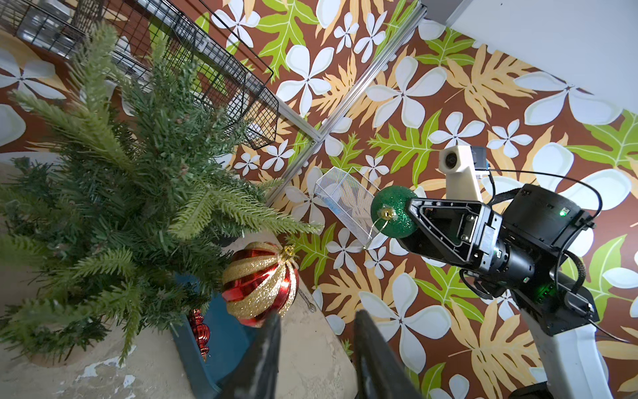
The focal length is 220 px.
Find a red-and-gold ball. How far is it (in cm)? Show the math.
Pixel: (260, 279)
Edges: (222, 283), (297, 286)
Apparent size = sqrt((297 - 222)**2 + (286 - 283)**2) = 75 px
Actual size ~ 7.0 cm
Depth = focal length * actual size / apparent size = 220 * 7.0 / 75 = 20.5 cm
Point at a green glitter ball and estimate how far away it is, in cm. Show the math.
Pixel: (390, 218)
Edges: (393, 186), (394, 237)
Apparent size = sqrt((394 - 393)**2 + (237 - 186)**2) = 51 px
Actual size ~ 5.4 cm
Depth = focal length * actual size / apparent size = 220 * 5.4 / 51 = 23.3 cm
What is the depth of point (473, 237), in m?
0.23
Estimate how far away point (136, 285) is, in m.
0.20
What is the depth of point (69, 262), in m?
0.17
